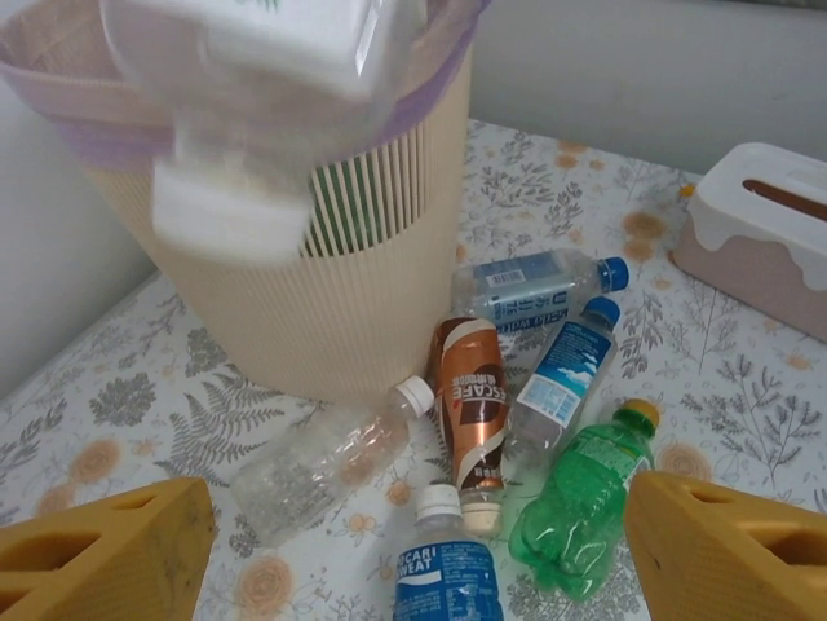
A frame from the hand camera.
<question>Please give the three-axis offset from the jaws to the Pocari Sweat bottle near (446,578).
A: right by 19 mm, then down by 198 mm, then forward by 132 mm
B: right by 19 mm, then up by 198 mm, then forward by 132 mm</question>
<answer>A</answer>
<question>How far to the left or right of where the gripper is pointing is the green bottle near (566,533)?
A: right by 93 mm
B: left by 93 mm</question>
<answer>A</answer>
<question>Still short of the green bottle near (566,533) after the jaws advance 65 mm straight ahead?
A: Yes
B: No</question>
<answer>A</answer>
<question>In the wrist image, what vertical offset does the green bottle near (566,533) have from the end effector's pointing axis?
A: up by 182 mm
B: down by 182 mm</question>
<answer>B</answer>
